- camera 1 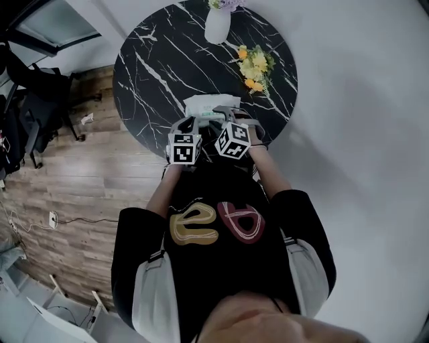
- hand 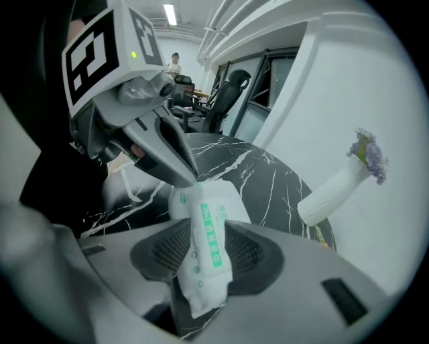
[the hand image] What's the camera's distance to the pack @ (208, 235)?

About 114 millimeters.

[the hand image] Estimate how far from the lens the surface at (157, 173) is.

About 101 millimeters.

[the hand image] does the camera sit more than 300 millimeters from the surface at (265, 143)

Yes.

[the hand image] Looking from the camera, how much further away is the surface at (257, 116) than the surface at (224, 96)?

About 442 millimeters.

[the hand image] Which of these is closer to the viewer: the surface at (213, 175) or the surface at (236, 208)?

The surface at (236, 208).

